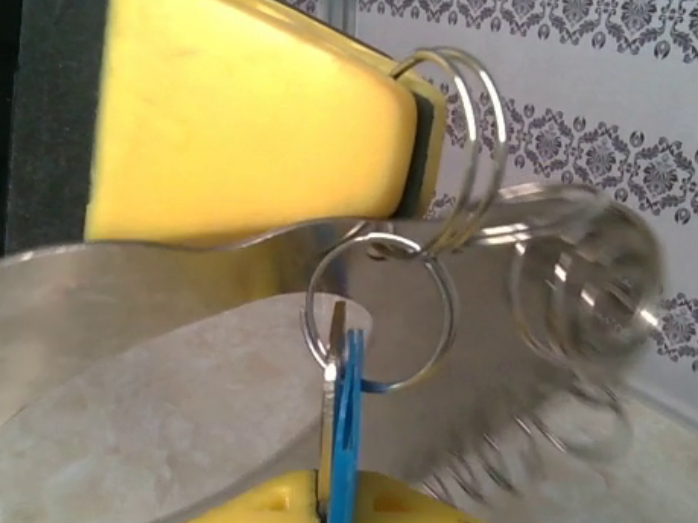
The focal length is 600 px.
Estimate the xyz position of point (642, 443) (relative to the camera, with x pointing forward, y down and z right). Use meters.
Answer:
(0.535, 0.163, 0.263)

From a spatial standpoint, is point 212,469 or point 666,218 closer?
point 212,469

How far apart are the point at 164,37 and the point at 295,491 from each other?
61 millimetres

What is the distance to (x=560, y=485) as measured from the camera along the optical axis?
0.487 meters

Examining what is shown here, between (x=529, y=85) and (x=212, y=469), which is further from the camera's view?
(x=529, y=85)

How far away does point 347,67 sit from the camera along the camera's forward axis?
2.62 inches

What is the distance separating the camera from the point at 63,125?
3.05 inches

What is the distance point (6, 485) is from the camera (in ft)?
1.494

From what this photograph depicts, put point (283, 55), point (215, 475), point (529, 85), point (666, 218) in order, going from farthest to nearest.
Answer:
point (529, 85)
point (666, 218)
point (215, 475)
point (283, 55)

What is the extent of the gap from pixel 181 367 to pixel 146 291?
559 millimetres

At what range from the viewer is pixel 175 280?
7.1 centimetres

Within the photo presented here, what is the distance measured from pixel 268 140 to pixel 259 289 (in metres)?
0.018

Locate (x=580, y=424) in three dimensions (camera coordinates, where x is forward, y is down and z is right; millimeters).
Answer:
(551, 151, 213)

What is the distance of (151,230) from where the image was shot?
0.070 m

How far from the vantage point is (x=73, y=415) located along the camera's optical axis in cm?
53.0

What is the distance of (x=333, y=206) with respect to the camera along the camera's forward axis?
0.227 ft

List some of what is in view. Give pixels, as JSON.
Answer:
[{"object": "key", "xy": [349, 397]}, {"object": "keyring", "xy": [377, 309]}]

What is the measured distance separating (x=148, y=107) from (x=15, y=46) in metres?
0.058
